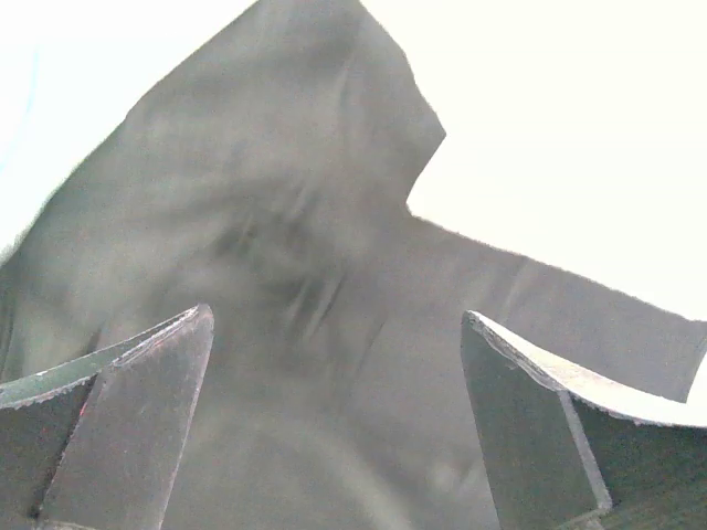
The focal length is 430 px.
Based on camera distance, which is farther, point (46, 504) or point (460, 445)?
point (460, 445)

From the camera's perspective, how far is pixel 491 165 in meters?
0.320

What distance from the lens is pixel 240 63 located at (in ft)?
0.834

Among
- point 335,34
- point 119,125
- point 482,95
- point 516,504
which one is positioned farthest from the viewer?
point 482,95

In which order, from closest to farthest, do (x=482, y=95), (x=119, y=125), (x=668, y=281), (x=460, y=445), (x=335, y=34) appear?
1. (x=119, y=125)
2. (x=335, y=34)
3. (x=482, y=95)
4. (x=460, y=445)
5. (x=668, y=281)

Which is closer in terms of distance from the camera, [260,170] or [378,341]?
[260,170]

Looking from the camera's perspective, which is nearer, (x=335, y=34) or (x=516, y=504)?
(x=516, y=504)

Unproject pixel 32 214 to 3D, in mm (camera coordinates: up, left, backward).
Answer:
(29, 176, -235)

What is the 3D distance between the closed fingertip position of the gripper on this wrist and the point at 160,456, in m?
0.066

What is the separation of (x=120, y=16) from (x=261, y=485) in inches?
12.14

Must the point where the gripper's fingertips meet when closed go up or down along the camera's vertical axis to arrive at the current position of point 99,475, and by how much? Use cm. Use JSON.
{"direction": "down", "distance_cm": 2.4}

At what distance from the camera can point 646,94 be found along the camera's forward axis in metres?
0.354

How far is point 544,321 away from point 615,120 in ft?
0.573

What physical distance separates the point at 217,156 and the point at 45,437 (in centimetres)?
21.4

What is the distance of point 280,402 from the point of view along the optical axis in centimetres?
30.1

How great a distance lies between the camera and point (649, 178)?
372 millimetres

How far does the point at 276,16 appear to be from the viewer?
25.5 centimetres

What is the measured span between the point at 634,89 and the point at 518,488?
37.4cm

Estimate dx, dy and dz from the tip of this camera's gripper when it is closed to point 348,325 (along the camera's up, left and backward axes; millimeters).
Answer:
(-23, -4, -158)

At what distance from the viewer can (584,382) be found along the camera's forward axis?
86 mm

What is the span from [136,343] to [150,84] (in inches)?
7.54

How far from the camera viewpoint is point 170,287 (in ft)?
0.869

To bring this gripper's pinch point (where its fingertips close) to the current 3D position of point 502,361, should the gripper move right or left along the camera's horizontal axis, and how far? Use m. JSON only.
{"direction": "right", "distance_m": 0.043}

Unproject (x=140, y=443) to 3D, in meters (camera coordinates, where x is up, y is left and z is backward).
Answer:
(-0.041, 0.050, -0.101)

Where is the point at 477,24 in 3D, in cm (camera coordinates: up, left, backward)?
(16.8, -8.7, -29.7)

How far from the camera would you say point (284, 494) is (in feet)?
1.036

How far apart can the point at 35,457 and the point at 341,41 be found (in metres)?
0.270
